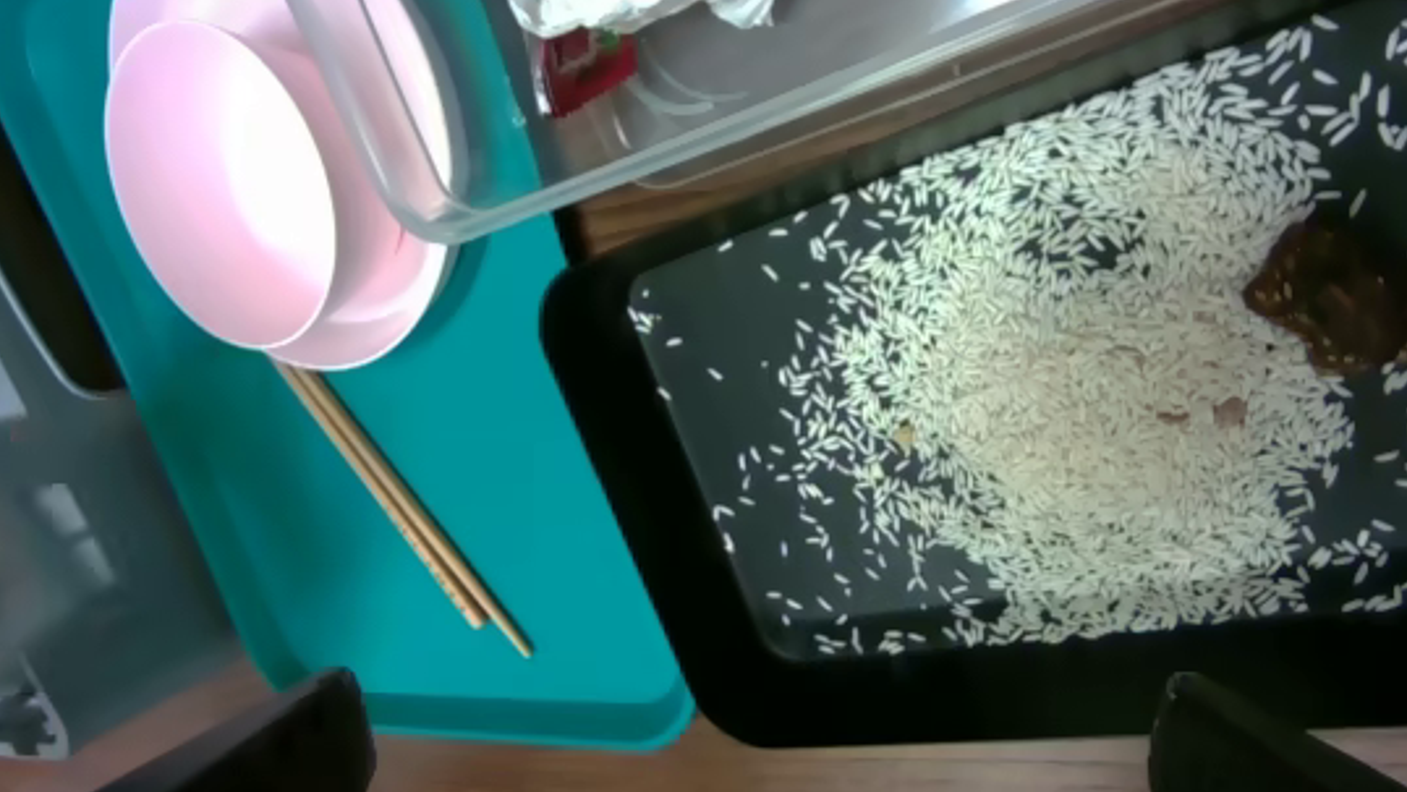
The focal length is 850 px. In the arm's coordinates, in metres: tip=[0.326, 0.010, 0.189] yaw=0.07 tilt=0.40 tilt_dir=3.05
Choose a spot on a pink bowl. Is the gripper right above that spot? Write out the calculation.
Pink bowl: pixel (215, 160)
Going straight down, the gripper lands at: (1003, 314)
Offset right in the image ≈ -0.336 m
Offset up in the image ≈ 0.036 m
Image right, in the arm's axes = (cos(yaw), sin(yaw)) = (cos(0.07), sin(0.07)) = (0.998, 0.070)
Image up, in the arm's axes = (-sin(yaw), cos(yaw)) = (-0.070, 0.998)
Move = offset right * image right + offset up * image up = -0.336 * (0.998, 0.070) + 0.036 * (-0.070, 0.998) = (-0.338, 0.012) m
Target = tip + move = (0.326, 0.010) + (-0.338, 0.012) = (-0.012, 0.022) m
Length of the move = sqrt((-0.338)^2 + 0.012^2) = 0.338 m
Lined up (within 0.02 m)? 0.338 >= 0.02, so no
